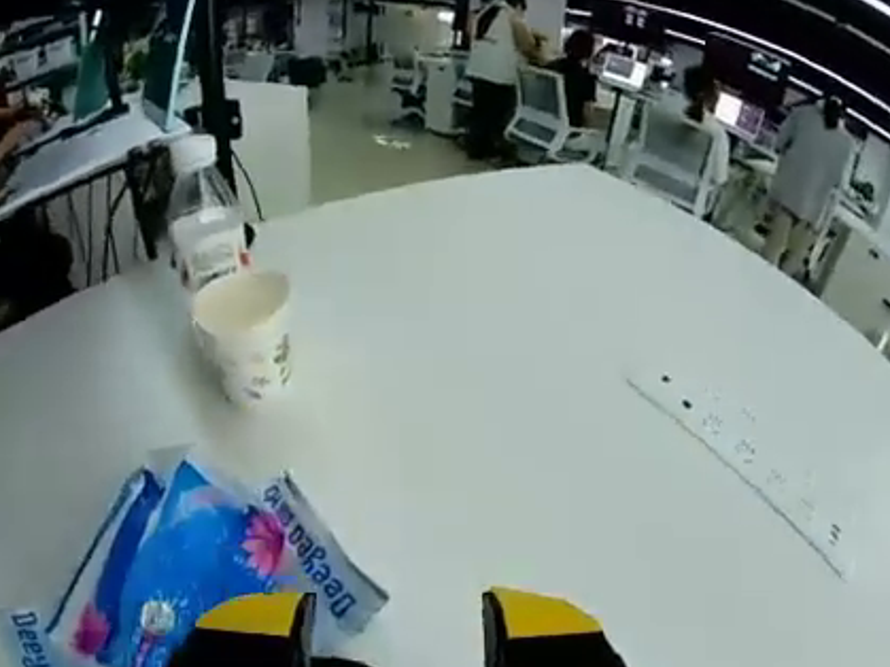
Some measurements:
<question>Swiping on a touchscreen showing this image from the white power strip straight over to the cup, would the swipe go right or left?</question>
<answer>left</answer>
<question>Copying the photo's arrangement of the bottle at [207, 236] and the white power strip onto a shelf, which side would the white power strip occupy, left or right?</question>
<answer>right</answer>
